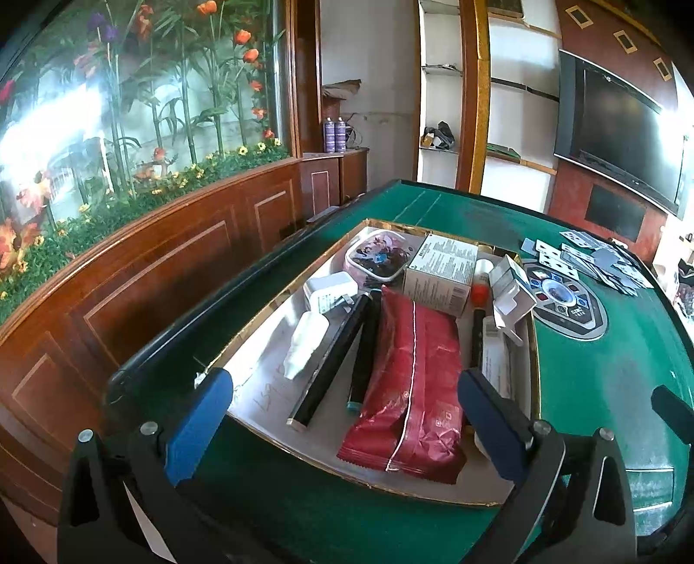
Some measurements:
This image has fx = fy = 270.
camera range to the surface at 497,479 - 12.9 cm.
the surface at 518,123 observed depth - 108.9 cm.
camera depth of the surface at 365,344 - 21.6 cm.
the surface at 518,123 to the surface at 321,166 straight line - 122.0 cm.
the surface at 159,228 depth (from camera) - 70.8 cm.
